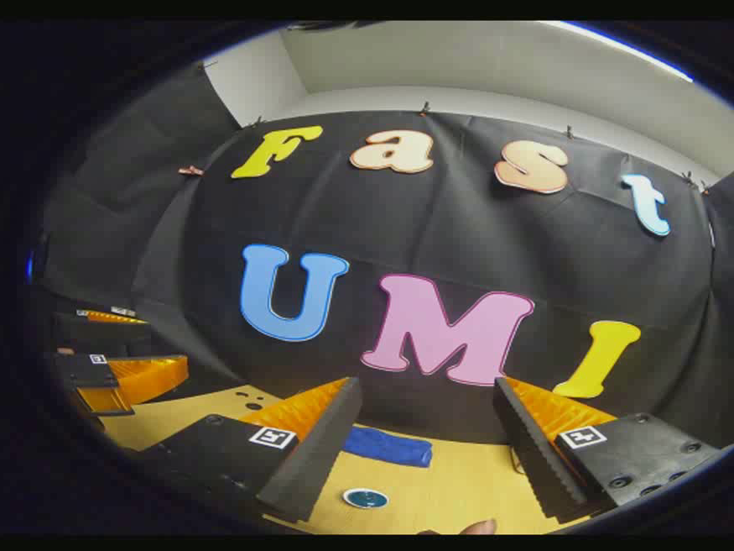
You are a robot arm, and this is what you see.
> How far apart are the folded blue cloth at (388, 446) and the surface at (381, 149) in real space, point to point?
0.958 m
> In this picture, how far from the camera is the folded blue cloth at (388, 446)?
0.552 m
> Distance of the surface at (332, 314) relative to the surface at (336, 214)?
0.285 m
> From the surface at (559, 267), how far is the surface at (360, 270)?
0.484 m
> Depth to the surface at (559, 267), please.
0.473 m
> Estimate the camera's range to the surface at (485, 453).
0.503 m
> What's the distance from my viewpoint to the surface at (332, 314)?
0.609 m
> What's the camera depth reading for the surface at (381, 149)?
0.654 m
